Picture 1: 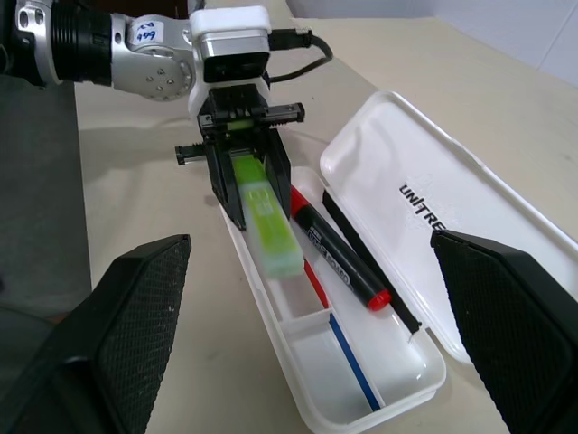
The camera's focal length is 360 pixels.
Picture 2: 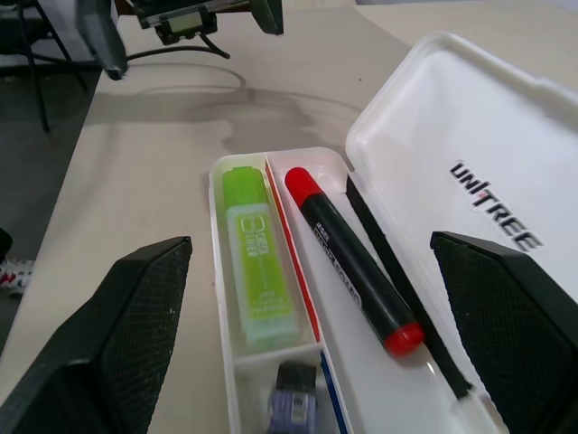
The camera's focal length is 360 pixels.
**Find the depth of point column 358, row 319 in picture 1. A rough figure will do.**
about 9 inches

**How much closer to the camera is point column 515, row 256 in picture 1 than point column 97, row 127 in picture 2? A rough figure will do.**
9 inches

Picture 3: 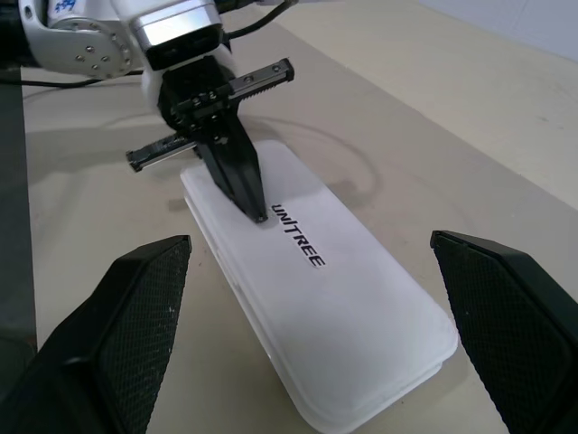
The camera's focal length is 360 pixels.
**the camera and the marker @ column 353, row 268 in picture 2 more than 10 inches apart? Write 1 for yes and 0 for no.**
0

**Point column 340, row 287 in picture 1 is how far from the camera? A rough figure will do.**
about 10 inches

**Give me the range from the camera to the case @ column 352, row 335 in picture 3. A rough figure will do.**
about 7 inches

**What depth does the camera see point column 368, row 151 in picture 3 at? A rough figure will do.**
about 13 inches

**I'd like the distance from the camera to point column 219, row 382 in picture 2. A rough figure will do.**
about 6 inches

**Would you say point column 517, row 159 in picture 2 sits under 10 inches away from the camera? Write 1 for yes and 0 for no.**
1

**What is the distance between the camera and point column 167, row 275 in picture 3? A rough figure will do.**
about 3 inches

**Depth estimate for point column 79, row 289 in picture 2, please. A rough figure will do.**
about 7 inches

